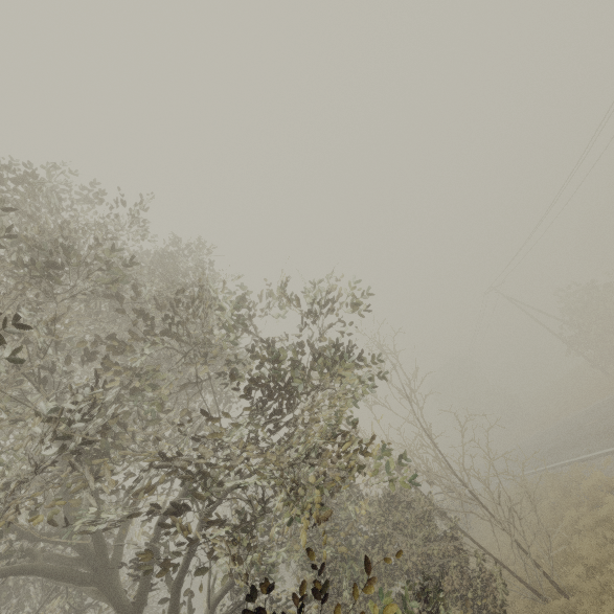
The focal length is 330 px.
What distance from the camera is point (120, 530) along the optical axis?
22.0 ft

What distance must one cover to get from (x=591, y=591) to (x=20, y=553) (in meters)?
12.7

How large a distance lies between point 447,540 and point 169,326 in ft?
34.3

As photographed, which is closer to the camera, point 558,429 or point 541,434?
point 558,429

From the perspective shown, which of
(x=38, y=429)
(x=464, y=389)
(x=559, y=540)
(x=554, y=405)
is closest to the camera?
(x=38, y=429)

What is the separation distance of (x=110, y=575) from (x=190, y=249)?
864cm

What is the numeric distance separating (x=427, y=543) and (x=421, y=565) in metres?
0.87

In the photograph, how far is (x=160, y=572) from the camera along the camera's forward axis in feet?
15.4

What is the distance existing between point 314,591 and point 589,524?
1271cm

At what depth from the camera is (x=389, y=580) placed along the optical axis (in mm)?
9515

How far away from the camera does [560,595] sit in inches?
376

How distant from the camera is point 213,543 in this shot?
199 inches

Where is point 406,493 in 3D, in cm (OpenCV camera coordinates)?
(318, 597, 1097)

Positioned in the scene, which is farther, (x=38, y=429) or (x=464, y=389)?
(x=464, y=389)

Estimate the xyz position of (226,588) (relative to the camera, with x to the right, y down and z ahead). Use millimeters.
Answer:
(-1658, 5744, 7012)

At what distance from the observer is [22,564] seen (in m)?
5.65

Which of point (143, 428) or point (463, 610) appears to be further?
point (463, 610)

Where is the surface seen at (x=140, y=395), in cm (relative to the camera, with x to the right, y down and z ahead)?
(-248, 132, 501)

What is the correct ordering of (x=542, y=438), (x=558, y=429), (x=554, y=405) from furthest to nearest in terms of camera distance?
(x=554, y=405) → (x=542, y=438) → (x=558, y=429)

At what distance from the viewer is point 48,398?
16.9ft

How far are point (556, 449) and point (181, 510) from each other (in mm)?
26363
